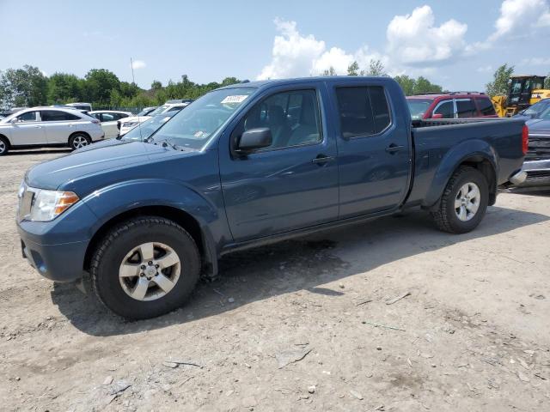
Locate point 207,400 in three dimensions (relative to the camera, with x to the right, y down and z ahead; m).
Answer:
(-0.39, 1.12, 2.47)

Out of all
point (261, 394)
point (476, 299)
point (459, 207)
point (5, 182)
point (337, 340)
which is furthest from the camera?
point (5, 182)

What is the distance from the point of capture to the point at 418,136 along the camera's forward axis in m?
4.68

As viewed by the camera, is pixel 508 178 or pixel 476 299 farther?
pixel 508 178

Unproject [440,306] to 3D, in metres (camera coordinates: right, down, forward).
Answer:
(1.33, 0.81, 3.47)

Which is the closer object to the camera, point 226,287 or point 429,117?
point 226,287

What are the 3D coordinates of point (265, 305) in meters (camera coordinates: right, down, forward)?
(-0.07, 0.83, 3.57)

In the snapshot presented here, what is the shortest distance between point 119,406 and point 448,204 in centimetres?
405

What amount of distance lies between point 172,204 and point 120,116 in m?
18.7

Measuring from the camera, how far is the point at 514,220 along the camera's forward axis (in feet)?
19.3

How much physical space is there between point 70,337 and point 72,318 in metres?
0.31

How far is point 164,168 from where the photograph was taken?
3.36m

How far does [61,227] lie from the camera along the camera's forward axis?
301 cm

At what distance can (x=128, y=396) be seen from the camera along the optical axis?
253 centimetres

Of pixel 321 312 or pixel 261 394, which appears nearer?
pixel 261 394

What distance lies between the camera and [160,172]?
11.0ft

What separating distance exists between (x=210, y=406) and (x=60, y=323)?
1.67 metres

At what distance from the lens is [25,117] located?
15430 mm

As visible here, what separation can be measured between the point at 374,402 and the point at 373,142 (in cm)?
263

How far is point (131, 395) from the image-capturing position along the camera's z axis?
2.54 meters

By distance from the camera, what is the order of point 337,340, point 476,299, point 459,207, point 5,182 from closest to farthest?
1. point 337,340
2. point 476,299
3. point 459,207
4. point 5,182

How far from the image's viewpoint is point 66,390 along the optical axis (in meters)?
2.60

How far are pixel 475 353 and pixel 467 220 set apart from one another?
2.72 meters
